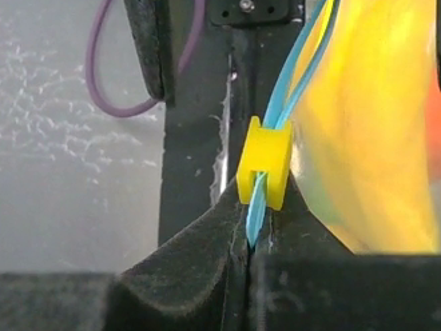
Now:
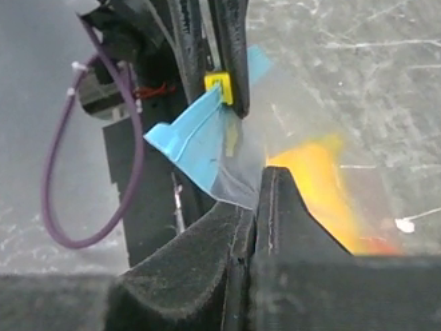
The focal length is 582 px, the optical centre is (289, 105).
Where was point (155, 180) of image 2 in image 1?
[210, 59]
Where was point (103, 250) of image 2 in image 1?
[141, 122]
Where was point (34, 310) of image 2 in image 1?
on the gripper
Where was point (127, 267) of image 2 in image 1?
[161, 147]
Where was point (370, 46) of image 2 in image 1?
out of view
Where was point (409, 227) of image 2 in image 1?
out of view
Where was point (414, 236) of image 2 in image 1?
out of view
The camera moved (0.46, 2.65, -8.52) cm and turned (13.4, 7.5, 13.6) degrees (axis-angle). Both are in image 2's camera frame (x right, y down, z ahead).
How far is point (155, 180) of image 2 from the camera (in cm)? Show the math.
Match in image 1: (210, 59)
Lens distortion: small
With the camera's turn undone = (210, 59) rotated by (-13.4, -7.5, -13.6) degrees = (137, 226)
Parallax in y = 226 − 180 = 46 px
Pixels from centre = 226 − 105 = 121 px
Depth = (focal length × move down − pixels from centre × move ahead) / parallax = (582 × 2.65 − 121 × (-8.52)) / 46 = (1542.3 − (-1030.92)) / 46 = 2573.22 / 46 = 55.9 cm
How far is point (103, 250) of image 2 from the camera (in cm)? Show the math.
Match in image 1: (141, 122)
Lens distortion: small
With the camera's turn undone = (141, 122) rotated by (-13.4, -7.5, -13.6) degrees = (75, 312)
Parallax in y = 312 − 250 = 62 px
Pixels from centre = 312 − 105 = 207 px
Depth = (focal length × move down − pixels from centre × move ahead) / parallax = (582 × 2.65 − 207 × (-8.52)) / 62 = (1542.3 − (-1763.64)) / 62 = 3305.94 / 62 = 53.3 cm
